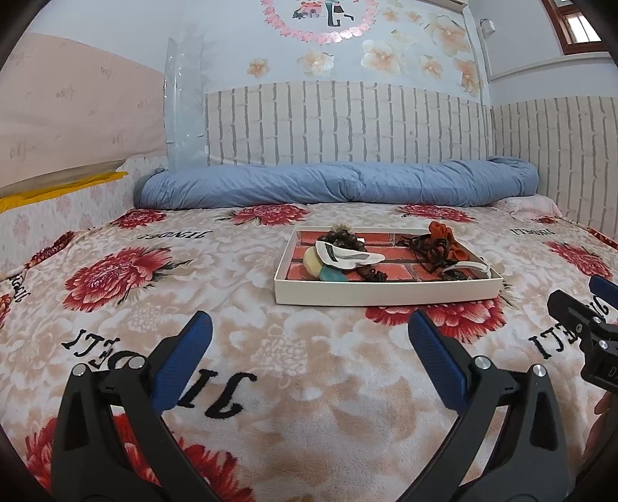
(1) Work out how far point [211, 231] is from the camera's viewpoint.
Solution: 60.4cm, roughly.
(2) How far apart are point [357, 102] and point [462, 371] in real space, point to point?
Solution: Just about 136.6cm.
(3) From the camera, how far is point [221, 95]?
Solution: About 110.5cm.
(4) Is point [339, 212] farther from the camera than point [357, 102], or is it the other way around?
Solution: Point [357, 102], I'd say.
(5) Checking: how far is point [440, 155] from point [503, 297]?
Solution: My estimate is 122.6cm.
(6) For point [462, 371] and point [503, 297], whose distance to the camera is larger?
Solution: Point [503, 297], by depth.
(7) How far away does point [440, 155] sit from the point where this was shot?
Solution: I'd estimate 120.8cm.
